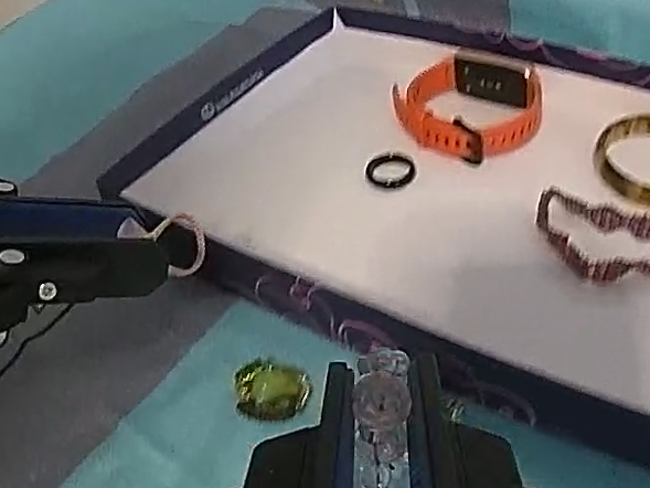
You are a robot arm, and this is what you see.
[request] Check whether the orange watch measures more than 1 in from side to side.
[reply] Yep
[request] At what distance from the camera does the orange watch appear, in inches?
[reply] 12.9
